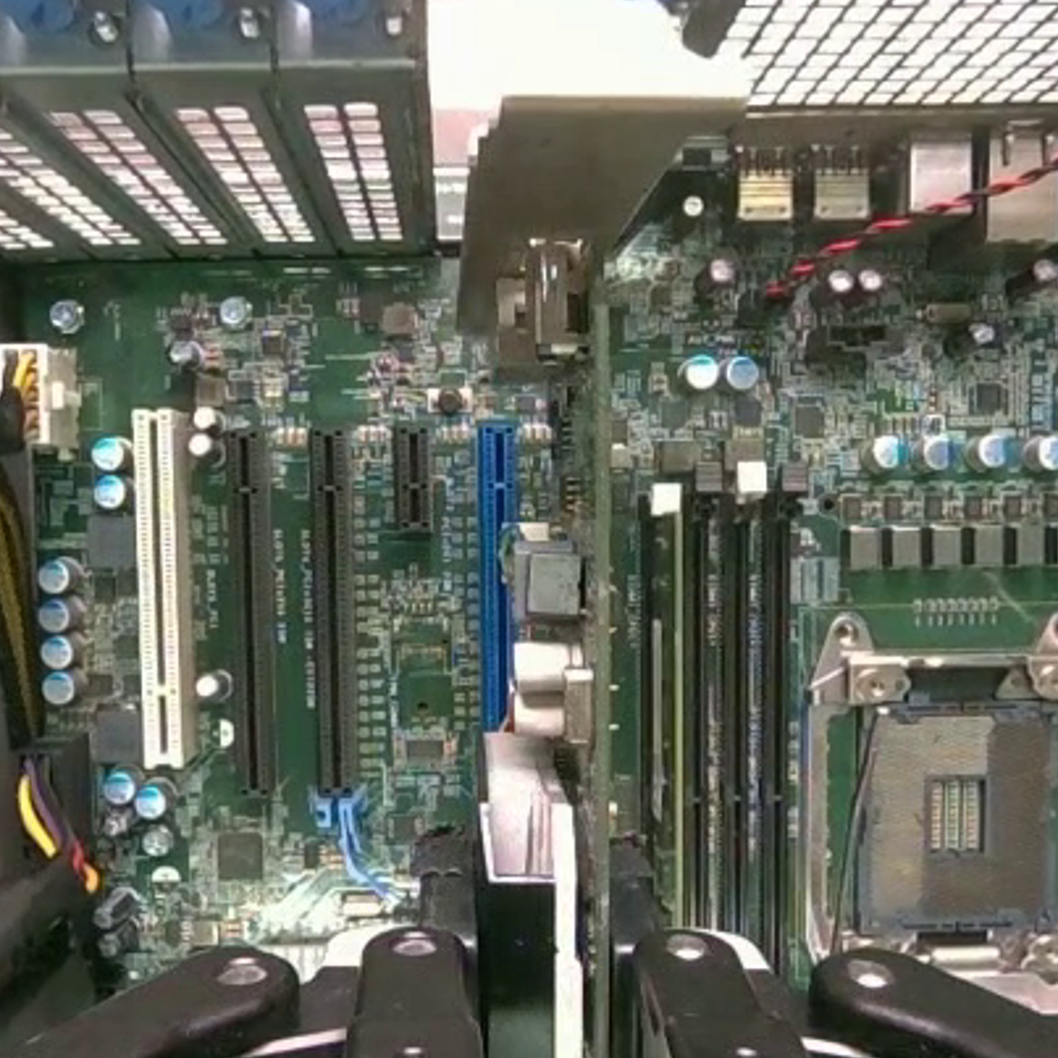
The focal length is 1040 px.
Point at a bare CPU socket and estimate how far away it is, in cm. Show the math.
Location: (946, 804)
Edges: (954, 928), (961, 707)
Size in pixels = √((961 - 954)² + (928 - 707)²) = 221 px
Real size ≈ 5.7 cm
Distance from the camera = focal length × real size / size in pixels = 1040 × 5.7 / 221 = 26.8 cm
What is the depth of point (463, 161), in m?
0.191
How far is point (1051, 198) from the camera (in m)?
0.226
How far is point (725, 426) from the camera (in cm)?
25.7
